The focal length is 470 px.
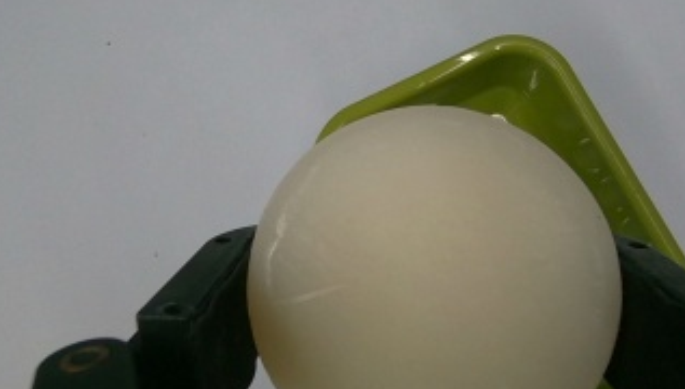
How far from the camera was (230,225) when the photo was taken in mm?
190

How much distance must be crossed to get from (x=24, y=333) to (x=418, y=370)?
18.7cm

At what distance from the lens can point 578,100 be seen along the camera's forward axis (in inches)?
5.89

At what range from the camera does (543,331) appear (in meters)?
0.068

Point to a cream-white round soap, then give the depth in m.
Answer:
(435, 290), 0.068 m

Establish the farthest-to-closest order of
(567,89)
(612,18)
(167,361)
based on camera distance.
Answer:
(612,18)
(567,89)
(167,361)

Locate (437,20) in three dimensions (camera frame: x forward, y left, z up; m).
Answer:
(0.199, -0.040, 0.073)

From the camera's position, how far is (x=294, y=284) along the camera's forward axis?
0.073 metres

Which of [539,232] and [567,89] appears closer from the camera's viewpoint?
[539,232]

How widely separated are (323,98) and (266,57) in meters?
0.031

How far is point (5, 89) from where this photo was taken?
0.217 metres

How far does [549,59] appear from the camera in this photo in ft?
0.500

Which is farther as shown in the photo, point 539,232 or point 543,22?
point 543,22

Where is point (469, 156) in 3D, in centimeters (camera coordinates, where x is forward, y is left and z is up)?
(7.2, -2.0, 0.6)

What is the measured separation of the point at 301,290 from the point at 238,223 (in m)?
0.123

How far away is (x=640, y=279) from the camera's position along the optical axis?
71mm

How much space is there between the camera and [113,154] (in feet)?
0.669
